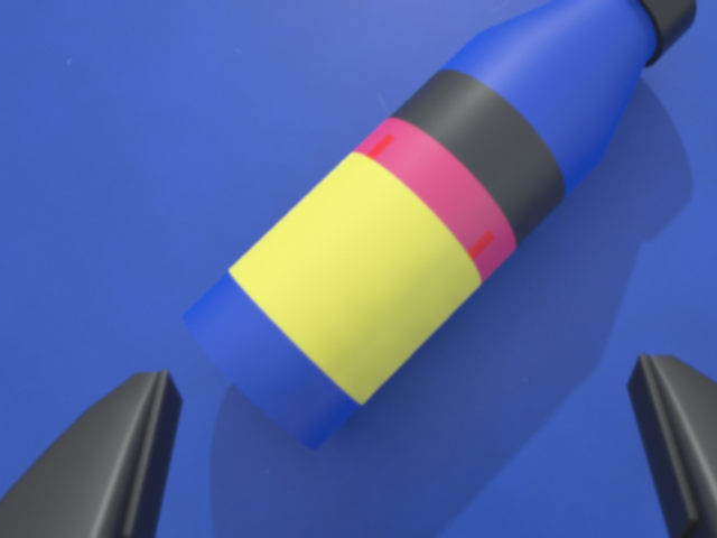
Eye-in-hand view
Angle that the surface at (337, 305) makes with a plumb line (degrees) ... 70
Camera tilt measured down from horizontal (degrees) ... 74
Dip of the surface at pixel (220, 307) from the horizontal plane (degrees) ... 31
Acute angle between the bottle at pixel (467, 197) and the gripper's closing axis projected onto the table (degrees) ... 43
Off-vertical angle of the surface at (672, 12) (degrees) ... 41
